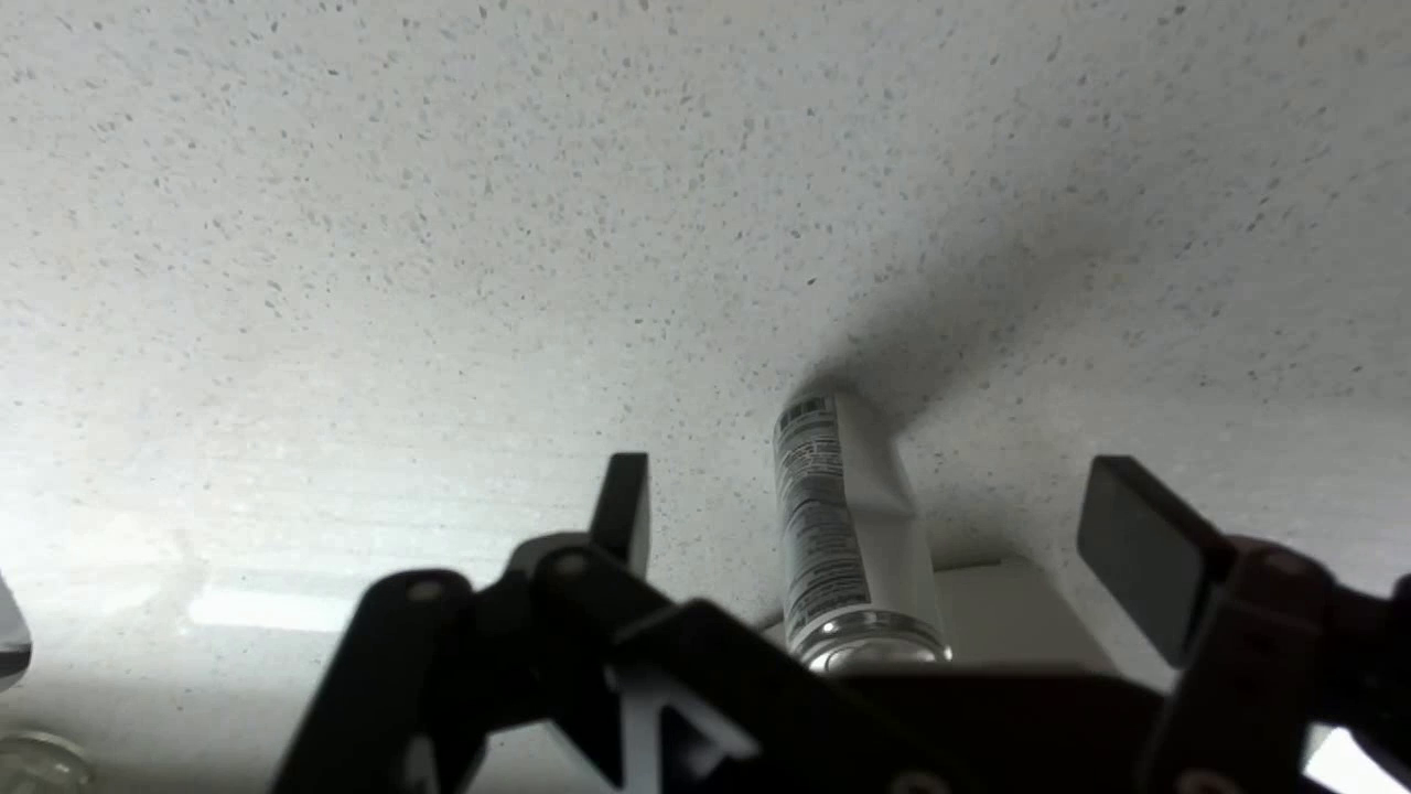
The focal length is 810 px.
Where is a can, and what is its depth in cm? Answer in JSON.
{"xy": [860, 586], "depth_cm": 28.2}
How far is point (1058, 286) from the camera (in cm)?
36.2
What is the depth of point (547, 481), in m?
0.426
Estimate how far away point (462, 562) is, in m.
0.459
